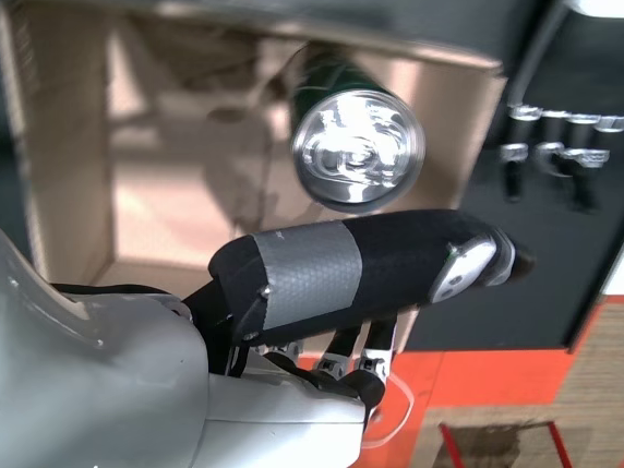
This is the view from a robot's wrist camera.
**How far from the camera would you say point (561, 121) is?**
The camera is 29 centimeters from point (561, 121).

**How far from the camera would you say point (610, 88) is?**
The camera is 27 centimeters from point (610, 88).

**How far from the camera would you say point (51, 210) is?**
The camera is 24 centimeters from point (51, 210).

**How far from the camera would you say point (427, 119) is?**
The camera is 28 centimeters from point (427, 119).

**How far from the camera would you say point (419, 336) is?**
The camera is 43 centimeters from point (419, 336).

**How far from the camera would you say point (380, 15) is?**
The camera is 27 centimeters from point (380, 15).

